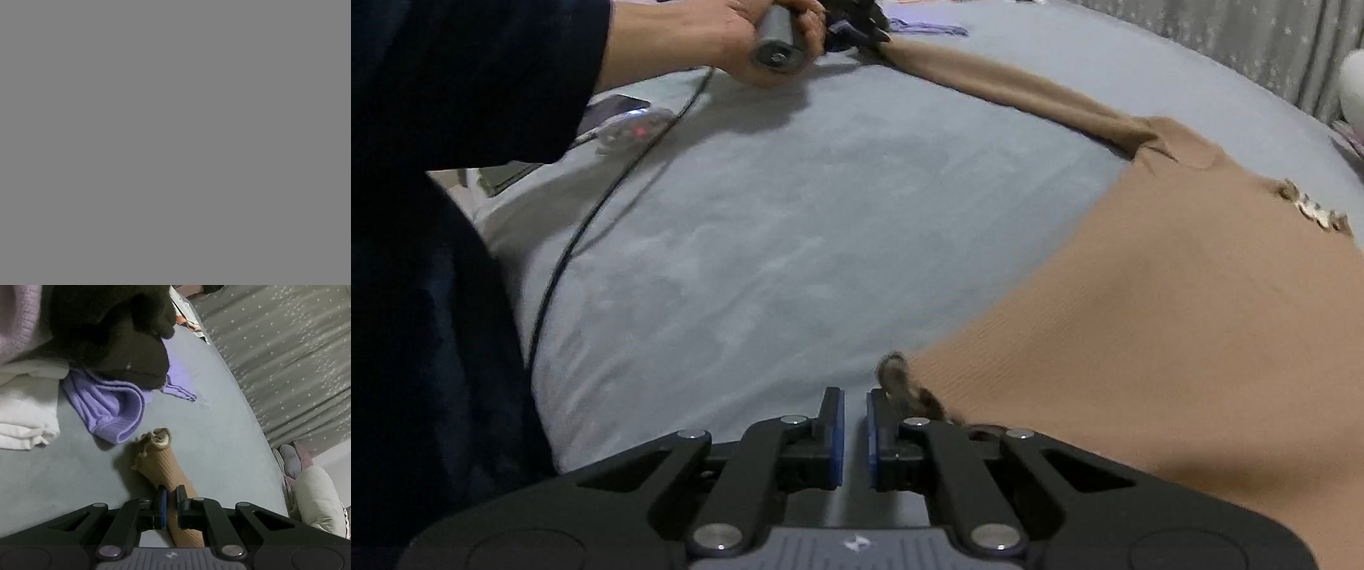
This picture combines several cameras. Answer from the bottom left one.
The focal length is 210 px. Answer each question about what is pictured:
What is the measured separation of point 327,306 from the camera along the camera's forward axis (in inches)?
64.54

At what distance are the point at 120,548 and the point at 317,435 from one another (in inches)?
109.40

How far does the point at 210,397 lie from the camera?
54.2 centimetres

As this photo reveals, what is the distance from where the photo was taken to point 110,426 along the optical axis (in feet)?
0.55

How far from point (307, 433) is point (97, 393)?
2.62 m

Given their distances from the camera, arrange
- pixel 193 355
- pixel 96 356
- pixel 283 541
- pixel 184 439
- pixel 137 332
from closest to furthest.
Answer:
pixel 283 541, pixel 96 356, pixel 137 332, pixel 184 439, pixel 193 355

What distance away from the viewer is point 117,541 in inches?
2.49

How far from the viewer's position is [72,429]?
146 millimetres

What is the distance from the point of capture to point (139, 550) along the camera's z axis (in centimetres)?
5.9

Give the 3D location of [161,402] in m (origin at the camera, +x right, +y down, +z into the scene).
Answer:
(-0.020, -0.035, 0.288)

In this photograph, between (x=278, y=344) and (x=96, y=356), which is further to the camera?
(x=278, y=344)

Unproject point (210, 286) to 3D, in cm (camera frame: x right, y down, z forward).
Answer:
(36.9, -147.0, 178.4)

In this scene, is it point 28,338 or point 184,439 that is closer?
point 28,338

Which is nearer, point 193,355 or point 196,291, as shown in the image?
point 193,355

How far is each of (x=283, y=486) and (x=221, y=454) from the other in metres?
1.10

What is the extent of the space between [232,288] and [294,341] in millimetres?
932

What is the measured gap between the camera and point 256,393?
223.8 centimetres

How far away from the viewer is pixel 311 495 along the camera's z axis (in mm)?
911

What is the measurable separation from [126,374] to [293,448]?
2.49 metres

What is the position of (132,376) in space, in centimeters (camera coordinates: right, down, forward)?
(-4.0, -4.8, 19.1)

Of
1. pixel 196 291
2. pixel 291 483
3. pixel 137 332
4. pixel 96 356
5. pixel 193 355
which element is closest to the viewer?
pixel 96 356

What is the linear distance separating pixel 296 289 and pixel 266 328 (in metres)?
0.69

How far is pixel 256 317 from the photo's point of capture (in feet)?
6.55
